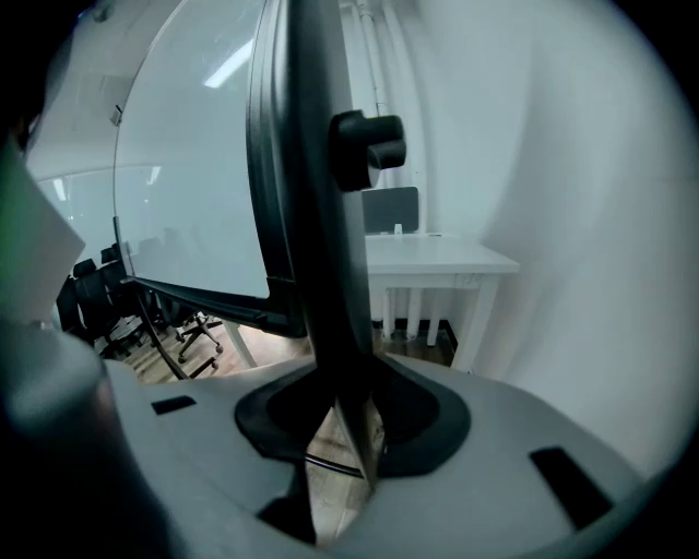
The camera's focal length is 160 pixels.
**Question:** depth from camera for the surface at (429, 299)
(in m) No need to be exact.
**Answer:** approximately 1.26 m

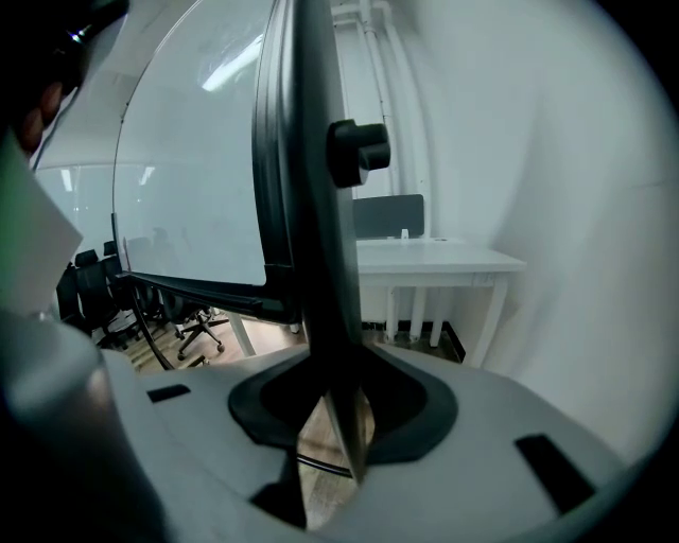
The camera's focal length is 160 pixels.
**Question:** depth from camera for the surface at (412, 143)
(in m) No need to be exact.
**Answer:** approximately 0.89 m

